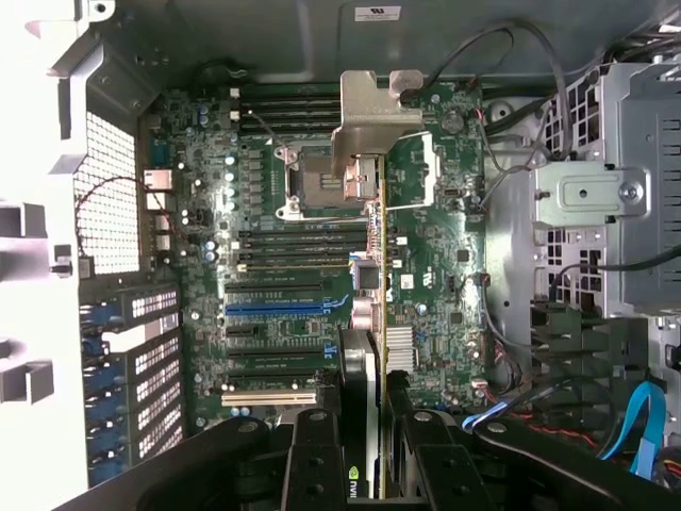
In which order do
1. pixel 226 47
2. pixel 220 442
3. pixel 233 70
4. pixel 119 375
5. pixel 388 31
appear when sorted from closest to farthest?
pixel 220 442 → pixel 119 375 → pixel 388 31 → pixel 226 47 → pixel 233 70

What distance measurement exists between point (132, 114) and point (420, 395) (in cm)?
34.7

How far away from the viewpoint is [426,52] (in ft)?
1.107

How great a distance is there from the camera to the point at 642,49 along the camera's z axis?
1.050ft

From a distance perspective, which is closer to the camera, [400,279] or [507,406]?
[507,406]

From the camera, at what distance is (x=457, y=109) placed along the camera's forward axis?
15.24 inches

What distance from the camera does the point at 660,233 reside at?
31.6 cm

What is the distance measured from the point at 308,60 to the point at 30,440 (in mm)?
447

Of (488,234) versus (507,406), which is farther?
(488,234)

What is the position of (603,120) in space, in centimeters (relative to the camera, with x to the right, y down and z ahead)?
(20.2, -10.7, 31.7)

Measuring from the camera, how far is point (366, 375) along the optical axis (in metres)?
0.138

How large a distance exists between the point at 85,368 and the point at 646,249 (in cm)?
39.8

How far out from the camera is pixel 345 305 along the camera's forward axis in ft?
1.275

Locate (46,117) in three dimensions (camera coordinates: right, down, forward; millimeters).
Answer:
(-179, -88, 253)

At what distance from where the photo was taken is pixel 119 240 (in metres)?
0.319

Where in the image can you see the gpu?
(368,257)

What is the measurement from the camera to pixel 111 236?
12.08 inches

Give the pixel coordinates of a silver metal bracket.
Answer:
[366, 116]

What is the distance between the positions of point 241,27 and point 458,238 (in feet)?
0.824
